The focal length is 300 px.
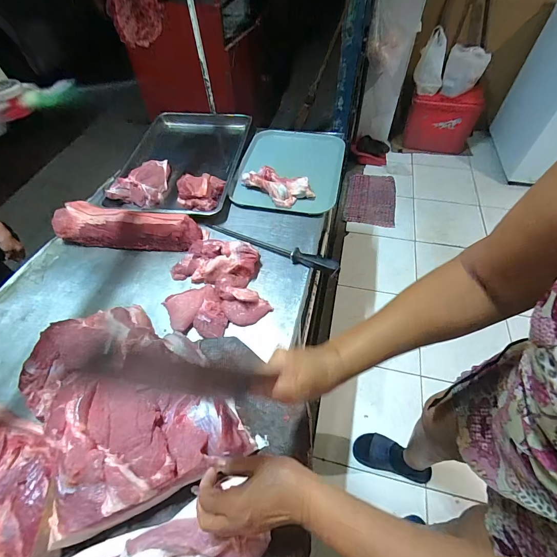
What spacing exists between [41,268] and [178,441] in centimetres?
70.5

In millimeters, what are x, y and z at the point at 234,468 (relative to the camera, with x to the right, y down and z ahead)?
(-52, 227, 362)

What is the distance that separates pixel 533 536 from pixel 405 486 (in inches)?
29.60

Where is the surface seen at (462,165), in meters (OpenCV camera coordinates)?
(1.343, -0.829, 2.201)

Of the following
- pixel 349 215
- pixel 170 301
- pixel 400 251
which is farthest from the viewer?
pixel 349 215

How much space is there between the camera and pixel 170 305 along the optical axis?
0.726 m

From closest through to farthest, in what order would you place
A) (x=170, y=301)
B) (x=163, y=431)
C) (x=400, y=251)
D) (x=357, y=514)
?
1. (x=357, y=514)
2. (x=163, y=431)
3. (x=170, y=301)
4. (x=400, y=251)

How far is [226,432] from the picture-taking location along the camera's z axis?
0.417 meters

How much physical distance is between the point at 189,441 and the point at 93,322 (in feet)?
1.257

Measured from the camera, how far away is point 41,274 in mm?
811

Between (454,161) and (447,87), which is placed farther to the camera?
(454,161)

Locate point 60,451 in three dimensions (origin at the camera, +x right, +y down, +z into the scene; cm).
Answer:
(-29.7, 23.5, 41.1)

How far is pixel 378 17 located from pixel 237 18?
0.917 meters

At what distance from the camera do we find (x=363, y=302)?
1465mm

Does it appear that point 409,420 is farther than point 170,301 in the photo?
Yes

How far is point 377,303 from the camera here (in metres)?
1.460

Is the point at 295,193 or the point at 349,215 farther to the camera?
the point at 349,215

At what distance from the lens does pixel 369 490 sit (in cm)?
103.8

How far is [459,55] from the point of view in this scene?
193.6cm

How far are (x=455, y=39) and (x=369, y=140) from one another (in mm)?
743

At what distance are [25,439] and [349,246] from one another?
154.4 centimetres

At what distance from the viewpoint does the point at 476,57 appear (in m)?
1.931

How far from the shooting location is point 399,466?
1.050 meters
